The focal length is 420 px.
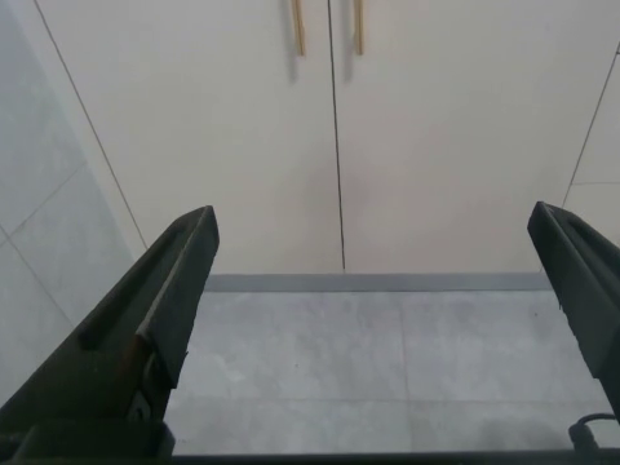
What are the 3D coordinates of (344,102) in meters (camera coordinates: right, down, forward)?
(0.055, -0.204, 0.654)

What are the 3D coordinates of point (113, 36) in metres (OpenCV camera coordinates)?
(-0.282, -0.282, 0.621)

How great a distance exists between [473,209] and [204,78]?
20.48 inches

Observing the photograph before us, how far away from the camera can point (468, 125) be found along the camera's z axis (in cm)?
65.6

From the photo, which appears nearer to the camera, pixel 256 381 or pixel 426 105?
pixel 426 105

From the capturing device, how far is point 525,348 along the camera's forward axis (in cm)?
84.3

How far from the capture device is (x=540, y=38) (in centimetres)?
56.0

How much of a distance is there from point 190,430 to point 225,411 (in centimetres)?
6.9

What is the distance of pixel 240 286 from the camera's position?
3.336 ft

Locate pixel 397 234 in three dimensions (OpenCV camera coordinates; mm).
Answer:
(175, 4, 821)

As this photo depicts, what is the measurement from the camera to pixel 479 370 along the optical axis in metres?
0.819

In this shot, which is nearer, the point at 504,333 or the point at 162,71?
the point at 162,71

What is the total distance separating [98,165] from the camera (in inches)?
30.12

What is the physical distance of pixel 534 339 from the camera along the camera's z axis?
85.5cm

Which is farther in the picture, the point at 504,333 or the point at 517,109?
the point at 504,333

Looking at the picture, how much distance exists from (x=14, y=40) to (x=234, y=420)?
2.310 ft

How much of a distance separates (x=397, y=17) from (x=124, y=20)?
0.381 meters

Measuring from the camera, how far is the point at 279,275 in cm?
98.7

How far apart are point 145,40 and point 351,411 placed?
717 mm

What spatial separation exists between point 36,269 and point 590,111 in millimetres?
884

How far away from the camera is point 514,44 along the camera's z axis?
57.0cm
